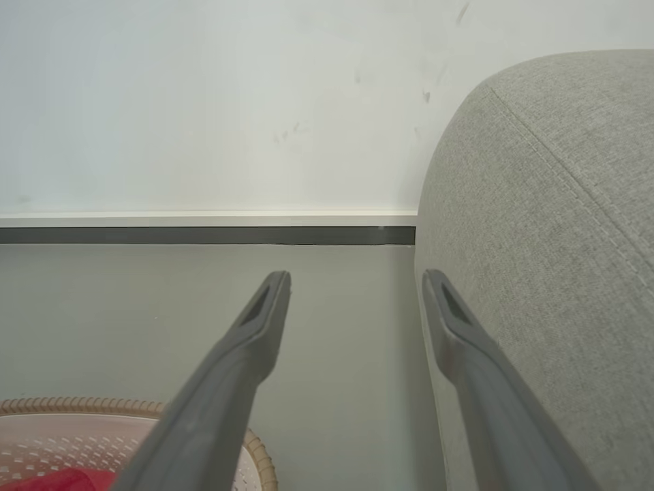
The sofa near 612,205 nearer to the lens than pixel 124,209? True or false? True
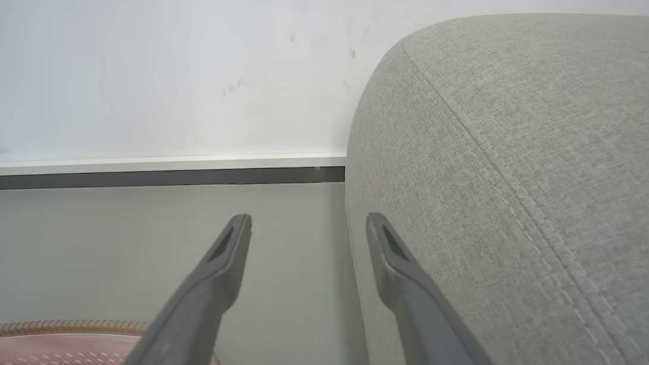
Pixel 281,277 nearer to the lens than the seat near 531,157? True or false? False
